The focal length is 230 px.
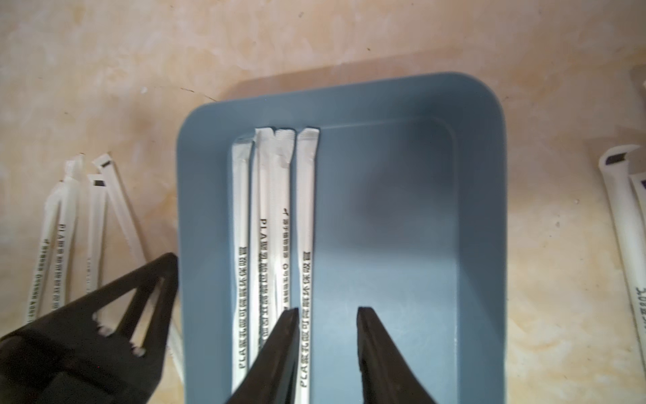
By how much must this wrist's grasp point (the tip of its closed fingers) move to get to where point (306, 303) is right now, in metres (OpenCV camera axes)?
(-0.012, 0.021, 0.073)

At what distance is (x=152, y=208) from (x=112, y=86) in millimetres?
121

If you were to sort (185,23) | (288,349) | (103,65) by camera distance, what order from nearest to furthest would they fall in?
(288,349), (185,23), (103,65)

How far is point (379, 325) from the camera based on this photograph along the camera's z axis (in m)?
0.08

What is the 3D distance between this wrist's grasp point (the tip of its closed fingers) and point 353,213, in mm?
81

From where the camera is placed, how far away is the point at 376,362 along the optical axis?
2.80 inches

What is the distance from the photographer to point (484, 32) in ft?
0.47

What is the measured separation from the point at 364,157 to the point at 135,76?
0.23 metres

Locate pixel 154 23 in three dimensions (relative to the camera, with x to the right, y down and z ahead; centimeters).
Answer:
(-15.3, -15.1, 20.6)

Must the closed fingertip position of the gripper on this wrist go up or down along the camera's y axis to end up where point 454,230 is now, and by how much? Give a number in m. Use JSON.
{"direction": "up", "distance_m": 0.032}

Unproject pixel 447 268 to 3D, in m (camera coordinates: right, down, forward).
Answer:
(0.082, 0.041, 0.148)

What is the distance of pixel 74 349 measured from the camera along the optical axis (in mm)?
116

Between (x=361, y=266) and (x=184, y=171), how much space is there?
138 mm

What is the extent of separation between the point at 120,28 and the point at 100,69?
4.2cm

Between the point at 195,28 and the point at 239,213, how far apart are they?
0.15 metres

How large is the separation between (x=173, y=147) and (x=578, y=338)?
31.4 cm

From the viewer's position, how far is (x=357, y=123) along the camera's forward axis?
159 mm

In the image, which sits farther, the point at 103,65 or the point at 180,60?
the point at 103,65

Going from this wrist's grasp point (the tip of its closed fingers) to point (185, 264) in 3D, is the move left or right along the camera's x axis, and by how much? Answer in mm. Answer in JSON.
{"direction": "left", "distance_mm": 93}

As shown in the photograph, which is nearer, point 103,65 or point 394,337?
point 394,337

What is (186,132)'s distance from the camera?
15.0 cm

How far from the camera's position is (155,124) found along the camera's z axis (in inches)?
8.12

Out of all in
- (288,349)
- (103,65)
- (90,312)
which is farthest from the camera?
(103,65)

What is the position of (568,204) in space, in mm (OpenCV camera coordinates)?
(145, 2, 132)

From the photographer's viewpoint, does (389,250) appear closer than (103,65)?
Yes

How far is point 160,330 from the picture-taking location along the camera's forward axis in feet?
0.51

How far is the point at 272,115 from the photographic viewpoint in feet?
0.50
